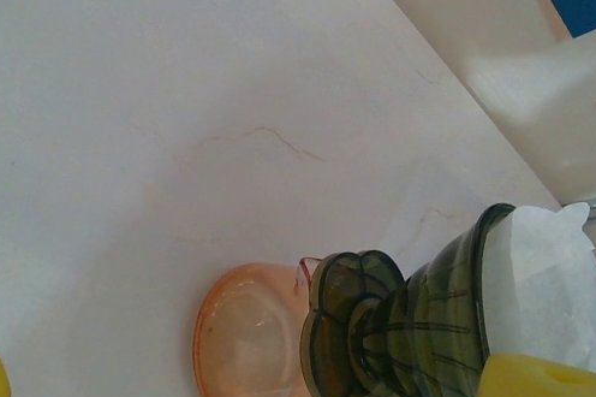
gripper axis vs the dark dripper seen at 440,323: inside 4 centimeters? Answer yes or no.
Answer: No.
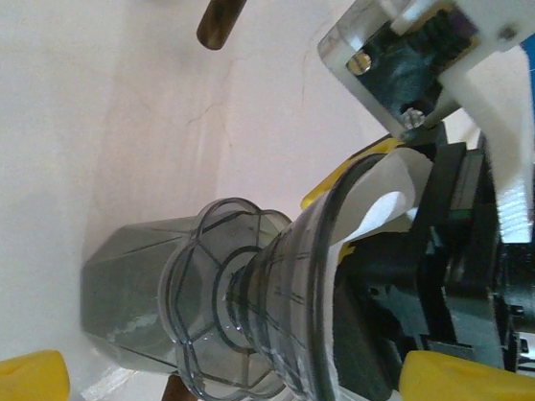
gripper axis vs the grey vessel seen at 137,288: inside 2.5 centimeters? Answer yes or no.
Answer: No.
